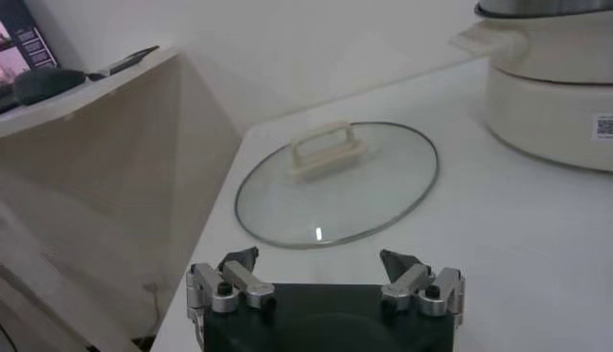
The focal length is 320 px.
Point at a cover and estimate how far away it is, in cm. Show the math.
Position in the image: (337, 187)
Edges: (238, 219), (435, 148)
Size in pixels = √((435 - 238)² + (219 - 148)²) = 209 px
Physical size ≈ 27.4 cm
Depth = focal length · physical size / size in pixels = 320 · 27.4 / 209 = 42.0 cm
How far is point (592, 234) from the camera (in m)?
0.248
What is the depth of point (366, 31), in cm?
61.0
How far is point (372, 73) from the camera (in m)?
0.651
